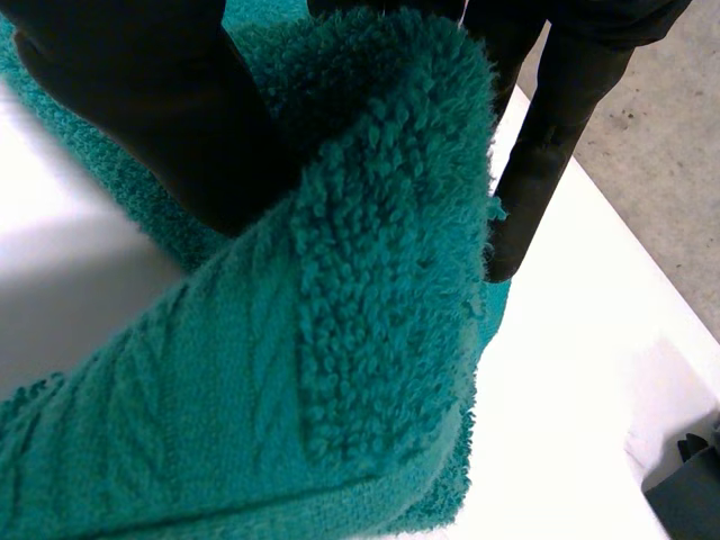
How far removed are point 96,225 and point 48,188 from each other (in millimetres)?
18

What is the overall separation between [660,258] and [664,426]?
34.2 cm

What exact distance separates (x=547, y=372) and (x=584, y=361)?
0.05 metres

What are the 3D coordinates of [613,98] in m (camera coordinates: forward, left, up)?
(0.554, -0.325, 0.212)

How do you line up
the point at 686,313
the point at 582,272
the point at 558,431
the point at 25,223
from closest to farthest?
the point at 25,223 → the point at 558,431 → the point at 582,272 → the point at 686,313

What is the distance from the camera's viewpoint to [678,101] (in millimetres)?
513

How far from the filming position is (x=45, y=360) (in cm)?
11.8

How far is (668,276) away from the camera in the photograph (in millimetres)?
562

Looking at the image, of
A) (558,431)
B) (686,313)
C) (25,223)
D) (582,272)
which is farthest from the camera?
(686,313)

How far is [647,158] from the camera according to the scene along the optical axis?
55.0cm

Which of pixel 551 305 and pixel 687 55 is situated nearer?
pixel 551 305

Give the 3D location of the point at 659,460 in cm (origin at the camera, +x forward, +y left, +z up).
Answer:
(27.2, -18.8, -12.0)

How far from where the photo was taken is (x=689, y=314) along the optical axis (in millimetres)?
510

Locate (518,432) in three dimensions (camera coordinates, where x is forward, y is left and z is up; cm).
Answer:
(21.0, -7.7, -7.9)

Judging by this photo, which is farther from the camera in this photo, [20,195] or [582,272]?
[582,272]

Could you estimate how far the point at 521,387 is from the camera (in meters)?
0.23

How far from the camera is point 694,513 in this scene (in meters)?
0.23

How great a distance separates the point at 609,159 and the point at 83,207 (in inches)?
24.40

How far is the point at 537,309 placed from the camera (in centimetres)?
28.2

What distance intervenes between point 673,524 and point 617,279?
9.29 inches

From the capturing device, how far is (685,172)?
0.53 m

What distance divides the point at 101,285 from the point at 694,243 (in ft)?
2.09

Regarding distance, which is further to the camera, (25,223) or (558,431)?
(558,431)
